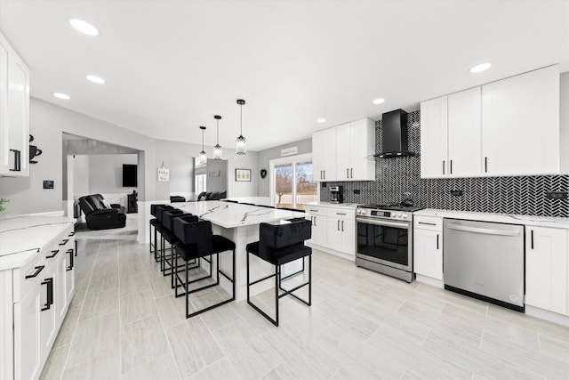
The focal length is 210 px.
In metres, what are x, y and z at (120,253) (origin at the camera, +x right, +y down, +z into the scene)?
(-3.14, 1.21, 4.03)

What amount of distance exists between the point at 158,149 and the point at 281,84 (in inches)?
163

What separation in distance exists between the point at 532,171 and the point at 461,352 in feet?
6.65

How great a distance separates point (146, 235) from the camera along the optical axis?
15.9ft

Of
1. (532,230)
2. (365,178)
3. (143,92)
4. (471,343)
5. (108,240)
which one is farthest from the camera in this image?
(108,240)

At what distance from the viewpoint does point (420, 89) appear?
267cm

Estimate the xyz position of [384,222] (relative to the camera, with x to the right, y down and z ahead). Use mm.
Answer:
(1449, 477, 3047)

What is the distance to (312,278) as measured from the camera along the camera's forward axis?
2.93 m

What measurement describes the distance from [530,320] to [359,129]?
10.2ft

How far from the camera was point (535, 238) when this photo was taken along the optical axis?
206 cm

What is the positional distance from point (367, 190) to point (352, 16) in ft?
10.0

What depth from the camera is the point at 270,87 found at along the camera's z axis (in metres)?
2.60

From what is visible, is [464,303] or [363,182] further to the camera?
[363,182]

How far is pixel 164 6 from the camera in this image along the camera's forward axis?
1.42 m

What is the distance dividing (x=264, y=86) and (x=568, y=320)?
3849 mm

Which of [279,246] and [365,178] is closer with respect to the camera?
[279,246]

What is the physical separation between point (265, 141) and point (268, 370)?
4.86m

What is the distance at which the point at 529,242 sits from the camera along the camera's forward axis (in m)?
2.09

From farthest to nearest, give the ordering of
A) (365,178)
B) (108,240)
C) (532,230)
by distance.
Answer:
(108,240)
(365,178)
(532,230)

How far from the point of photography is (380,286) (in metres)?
2.75

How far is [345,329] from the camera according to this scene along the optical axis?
190cm

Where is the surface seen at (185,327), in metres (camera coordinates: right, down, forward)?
(-0.90, 1.25, 1.92)

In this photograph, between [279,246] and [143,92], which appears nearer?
[279,246]
